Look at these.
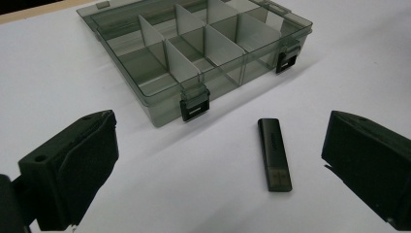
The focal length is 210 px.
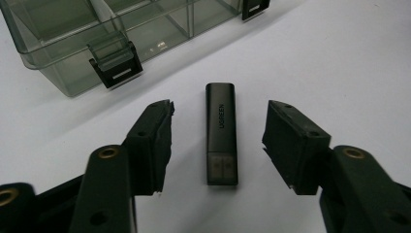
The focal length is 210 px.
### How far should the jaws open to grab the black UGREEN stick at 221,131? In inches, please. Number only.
0.6

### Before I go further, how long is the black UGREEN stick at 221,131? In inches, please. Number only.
2.4

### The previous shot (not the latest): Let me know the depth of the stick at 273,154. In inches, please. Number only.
6.4

